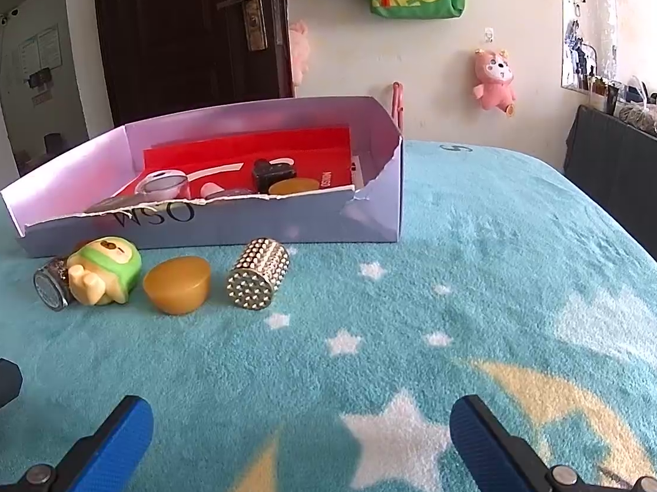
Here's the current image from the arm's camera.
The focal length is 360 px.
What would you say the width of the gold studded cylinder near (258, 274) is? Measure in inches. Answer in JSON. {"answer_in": 0.9}
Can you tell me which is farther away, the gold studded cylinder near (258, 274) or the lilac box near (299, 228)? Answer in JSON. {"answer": "lilac box"}
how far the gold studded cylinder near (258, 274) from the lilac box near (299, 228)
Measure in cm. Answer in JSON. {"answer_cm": 6.1}
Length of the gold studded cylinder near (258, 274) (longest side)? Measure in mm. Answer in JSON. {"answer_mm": 38}
